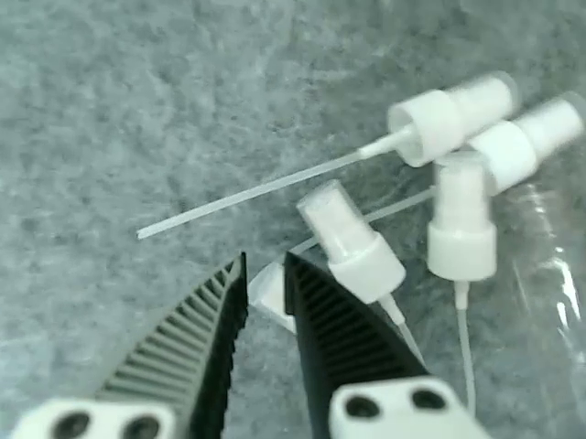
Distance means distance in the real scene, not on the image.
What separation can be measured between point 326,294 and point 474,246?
0.060 m

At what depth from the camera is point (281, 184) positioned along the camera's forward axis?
15.5cm

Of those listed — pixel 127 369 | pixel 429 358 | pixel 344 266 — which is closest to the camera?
pixel 127 369

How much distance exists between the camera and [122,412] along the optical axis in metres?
0.072

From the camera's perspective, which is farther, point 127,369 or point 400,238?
point 400,238

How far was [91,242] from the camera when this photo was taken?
148mm

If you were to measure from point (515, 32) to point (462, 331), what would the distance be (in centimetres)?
12.0

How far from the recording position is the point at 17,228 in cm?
14.5

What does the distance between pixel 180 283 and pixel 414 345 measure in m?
0.092

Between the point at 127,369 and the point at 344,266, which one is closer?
the point at 127,369

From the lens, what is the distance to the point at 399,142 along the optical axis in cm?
14.4

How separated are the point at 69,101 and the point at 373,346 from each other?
13.1 cm

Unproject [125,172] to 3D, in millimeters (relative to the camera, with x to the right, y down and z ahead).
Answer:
(-60, -18, 149)

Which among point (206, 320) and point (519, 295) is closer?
point (206, 320)

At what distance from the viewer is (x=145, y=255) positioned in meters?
0.150

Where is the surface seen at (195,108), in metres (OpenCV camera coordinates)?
(-0.035, -0.041, 0.151)

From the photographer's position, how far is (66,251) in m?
0.147

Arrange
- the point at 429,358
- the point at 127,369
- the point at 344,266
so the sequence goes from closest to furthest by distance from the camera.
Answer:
the point at 127,369, the point at 344,266, the point at 429,358

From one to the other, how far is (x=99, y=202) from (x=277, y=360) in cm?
8.8

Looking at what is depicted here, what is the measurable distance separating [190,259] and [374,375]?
0.290 feet

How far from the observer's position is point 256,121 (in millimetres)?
154

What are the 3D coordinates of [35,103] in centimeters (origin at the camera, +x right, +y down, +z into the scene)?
(-9.0, -4.1, 14.5)

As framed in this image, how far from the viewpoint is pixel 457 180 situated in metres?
0.140
